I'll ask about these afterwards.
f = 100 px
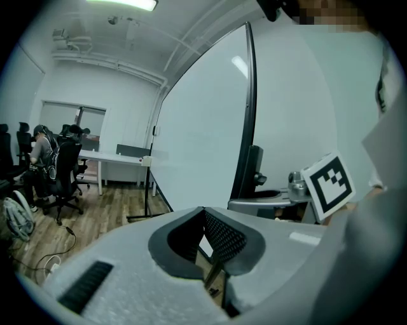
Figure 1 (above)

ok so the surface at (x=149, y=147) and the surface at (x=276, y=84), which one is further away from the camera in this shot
the surface at (x=149, y=147)
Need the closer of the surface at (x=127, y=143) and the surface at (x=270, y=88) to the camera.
the surface at (x=270, y=88)
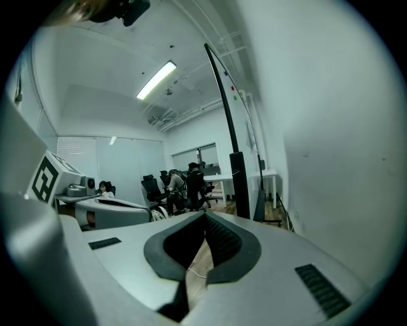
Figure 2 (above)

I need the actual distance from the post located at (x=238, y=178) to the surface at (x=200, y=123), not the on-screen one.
335.3 cm
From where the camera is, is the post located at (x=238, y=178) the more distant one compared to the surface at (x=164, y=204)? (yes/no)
no
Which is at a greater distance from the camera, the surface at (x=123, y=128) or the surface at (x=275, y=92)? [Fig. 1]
the surface at (x=123, y=128)
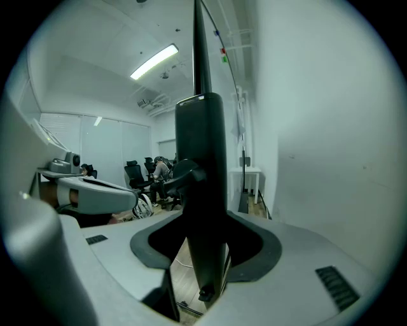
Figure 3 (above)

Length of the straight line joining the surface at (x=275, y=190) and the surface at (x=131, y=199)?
165.8 cm
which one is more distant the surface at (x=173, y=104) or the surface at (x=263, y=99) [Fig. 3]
the surface at (x=173, y=104)
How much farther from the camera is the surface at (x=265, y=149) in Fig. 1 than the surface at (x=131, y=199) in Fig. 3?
51.2 cm
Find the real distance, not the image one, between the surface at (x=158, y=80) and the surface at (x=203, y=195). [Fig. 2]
256.4 cm
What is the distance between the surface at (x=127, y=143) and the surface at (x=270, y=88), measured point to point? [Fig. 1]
285.3 cm
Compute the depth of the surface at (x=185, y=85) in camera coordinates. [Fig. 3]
270.9 cm
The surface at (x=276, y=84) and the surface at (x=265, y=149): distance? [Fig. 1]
57.4 cm
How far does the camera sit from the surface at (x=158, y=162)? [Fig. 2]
354.4 cm
